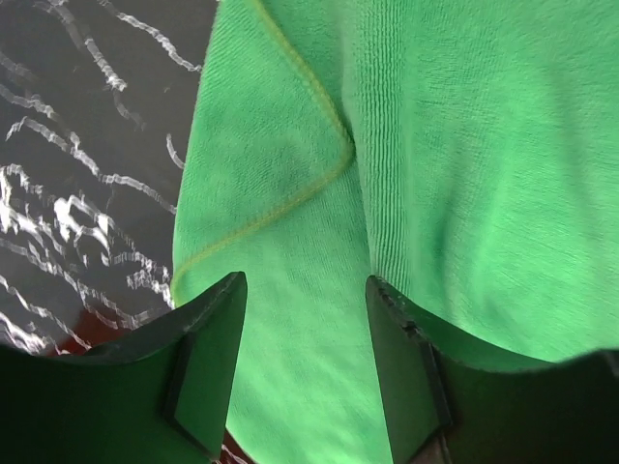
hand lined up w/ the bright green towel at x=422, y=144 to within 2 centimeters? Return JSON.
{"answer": false}
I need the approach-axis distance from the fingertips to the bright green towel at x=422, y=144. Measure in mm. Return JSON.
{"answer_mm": 35}
